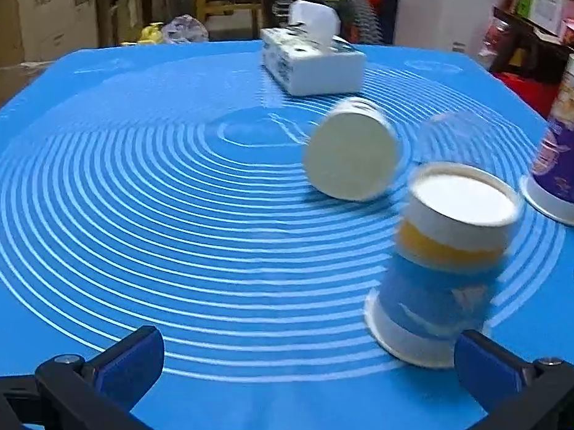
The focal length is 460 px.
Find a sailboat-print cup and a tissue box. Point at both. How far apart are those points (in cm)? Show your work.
Sailboat-print cup: at (435, 291), depth ≈ 19.8 cm
Tissue box: at (302, 66), depth ≈ 47.4 cm
Difference in the image plane ≈ 20.9 cm
Depth difference = 47.4 - 19.8 = 27.6 cm
Straight-line distance = √(difference in the image plane² + depth difference²) = √(20.9² + 27.6²) = 34.6 cm
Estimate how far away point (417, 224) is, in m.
0.193
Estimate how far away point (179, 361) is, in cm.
21.3
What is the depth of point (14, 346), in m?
0.204
